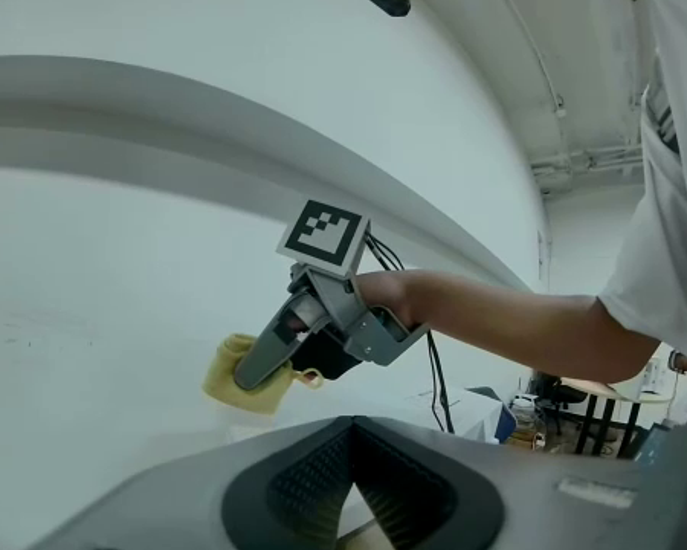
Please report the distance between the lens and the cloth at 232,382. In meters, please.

The camera is 0.183 meters from the cloth at 232,382.

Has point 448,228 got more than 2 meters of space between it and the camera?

nope

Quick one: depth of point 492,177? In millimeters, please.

Somewhere near 1202 millimeters.

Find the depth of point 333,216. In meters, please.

0.194 meters or so.

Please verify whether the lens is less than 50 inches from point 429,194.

yep

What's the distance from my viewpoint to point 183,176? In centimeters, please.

Looks like 43.7 centimeters.

